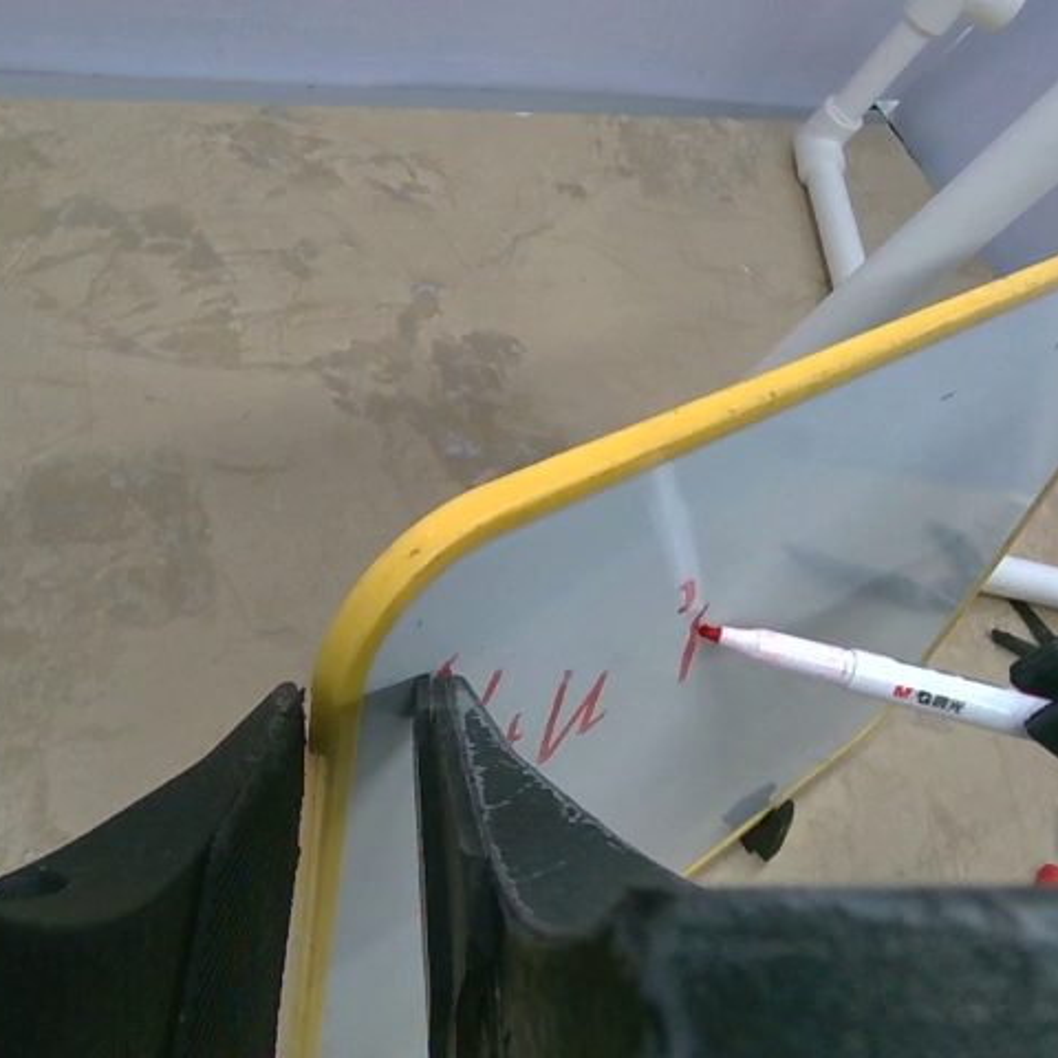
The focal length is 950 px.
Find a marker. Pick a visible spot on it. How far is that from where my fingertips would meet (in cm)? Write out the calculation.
Where the fingertips would meet: pixel (373, 694), depth ≈ 14.8 cm
Marker: pixel (990, 706), depth ≈ 20.6 cm
Ahead = object depth − fingertip depth = 20.6 − 14.8 = 5.8 cm
Right of the fingertips ≈ 13.2 cm
Down from the fingertips ≈ 1.3 cm
Distance = √(ahead² + right² + down²) = √(5.8² + 13.2² + 1.3²) = 14.5 cm
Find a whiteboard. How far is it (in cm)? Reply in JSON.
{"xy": [810, 508], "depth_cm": 21.7}
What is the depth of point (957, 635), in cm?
56.5
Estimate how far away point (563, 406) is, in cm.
52.1
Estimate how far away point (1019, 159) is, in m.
0.314
